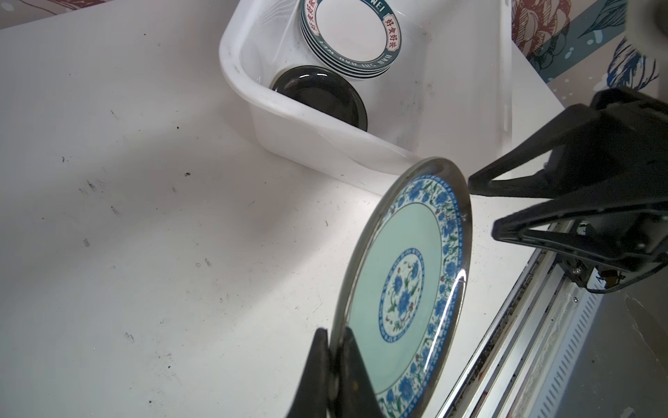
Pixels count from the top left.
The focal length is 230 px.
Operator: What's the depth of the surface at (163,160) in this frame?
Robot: About 29.9 cm from the camera.
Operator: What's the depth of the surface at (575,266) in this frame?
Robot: About 45.3 cm from the camera.
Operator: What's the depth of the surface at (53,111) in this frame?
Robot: About 27.8 cm from the camera.
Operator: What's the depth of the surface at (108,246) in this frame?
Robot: About 26.3 cm from the camera.
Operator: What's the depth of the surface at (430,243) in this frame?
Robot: About 15.4 cm from the camera.
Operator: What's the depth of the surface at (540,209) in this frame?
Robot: About 13.6 cm from the camera.
